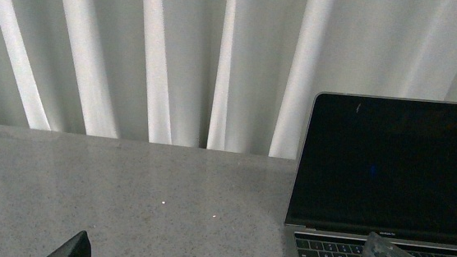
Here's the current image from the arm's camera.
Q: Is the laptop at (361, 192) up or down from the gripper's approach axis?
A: Down
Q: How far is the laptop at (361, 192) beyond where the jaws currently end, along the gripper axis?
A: Approx. 29.8 centimeters
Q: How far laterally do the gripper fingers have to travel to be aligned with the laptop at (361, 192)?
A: 22.1 centimeters right
